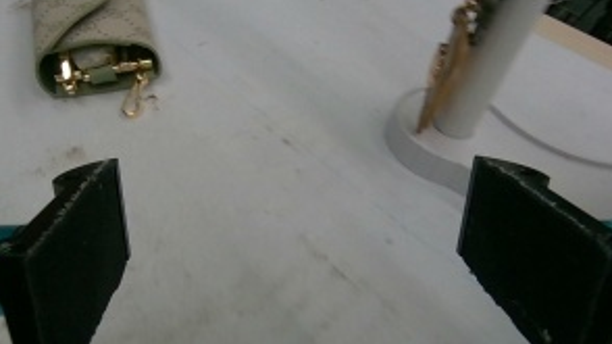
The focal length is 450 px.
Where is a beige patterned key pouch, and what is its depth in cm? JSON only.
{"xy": [94, 40], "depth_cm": 21.8}
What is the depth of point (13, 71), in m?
0.243
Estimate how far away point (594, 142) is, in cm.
23.3
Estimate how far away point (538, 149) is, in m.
0.212
